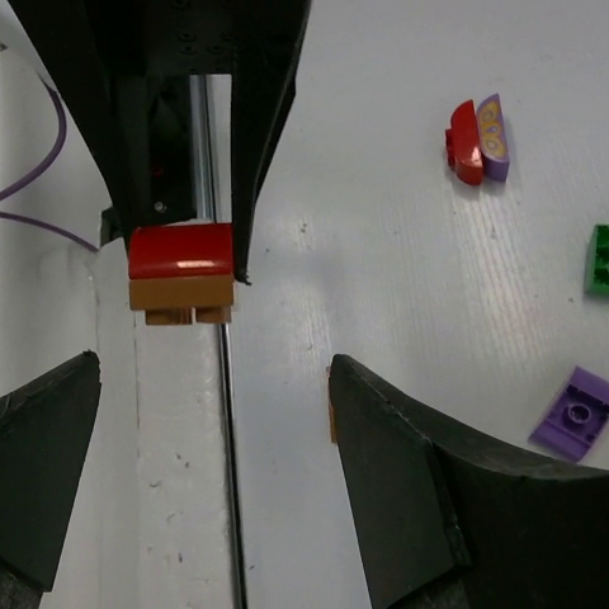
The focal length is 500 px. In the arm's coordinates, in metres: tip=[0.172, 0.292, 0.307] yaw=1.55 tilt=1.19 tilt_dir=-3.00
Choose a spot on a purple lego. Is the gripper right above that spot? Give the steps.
Purple lego: at (577, 418)
Spot straight below the gripper: (365, 415)
Error right in the image ≈ 0.146 m
Error up in the image ≈ -0.007 m
Image right, in the arm's axes = (cos(yaw), sin(yaw)) = (cos(1.55), sin(1.55)) = (0.021, 1.000)
Image up, in the arm's axes = (-sin(yaw), cos(yaw)) = (-1.000, 0.021)
Move = error right · image right + error up · image up = 0.146 · (0.021, 1.000) + (-0.007) · (-1.000, 0.021) = (0.010, 0.146) m
Goal = tip + move = (0.172, 0.292) + (0.010, 0.146) = (0.182, 0.438) m
Distance to move = √(0.010² + 0.146²) = 0.146 m
Lined up (within 0.02 m)? 0.146 ≥ 0.02, so no
